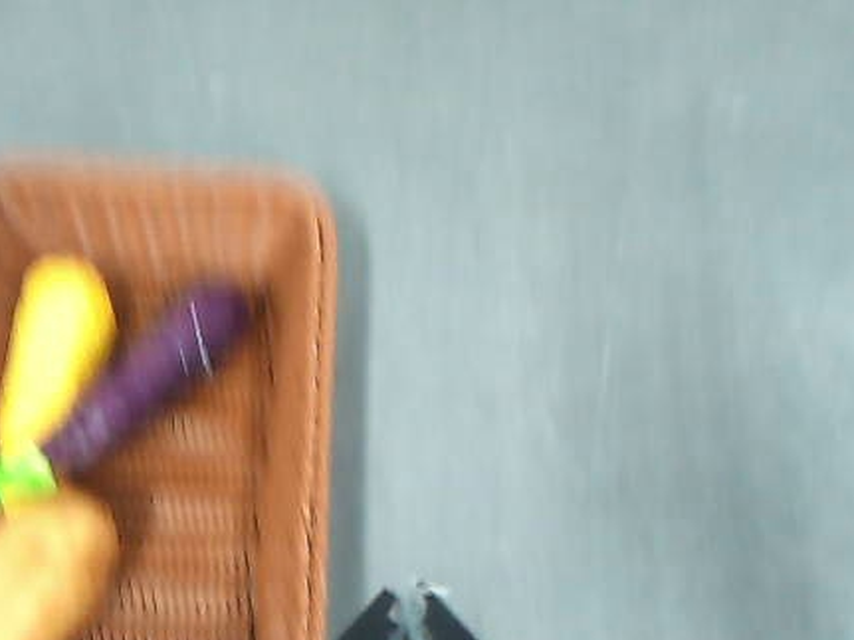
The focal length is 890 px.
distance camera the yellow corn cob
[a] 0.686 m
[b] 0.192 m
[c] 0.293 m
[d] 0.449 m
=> d
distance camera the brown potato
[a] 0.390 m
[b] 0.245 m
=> a
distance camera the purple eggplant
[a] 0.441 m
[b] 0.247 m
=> a
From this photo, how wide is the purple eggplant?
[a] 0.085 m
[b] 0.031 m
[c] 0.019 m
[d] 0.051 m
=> b
